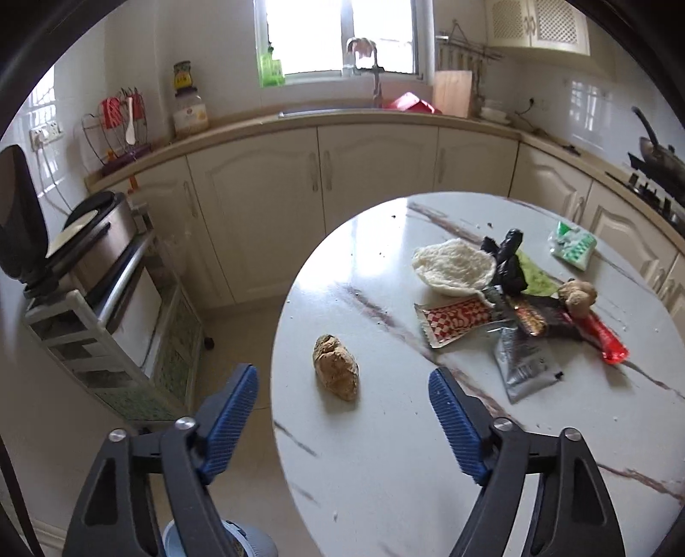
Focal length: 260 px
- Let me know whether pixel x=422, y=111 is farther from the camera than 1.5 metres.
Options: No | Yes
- No
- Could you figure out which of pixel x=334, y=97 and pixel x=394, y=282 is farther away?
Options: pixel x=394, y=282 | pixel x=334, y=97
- pixel x=334, y=97
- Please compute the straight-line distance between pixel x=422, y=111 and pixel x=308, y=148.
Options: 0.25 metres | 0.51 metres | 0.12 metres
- 0.51 metres
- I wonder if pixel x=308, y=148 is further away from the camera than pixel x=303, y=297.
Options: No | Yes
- Yes
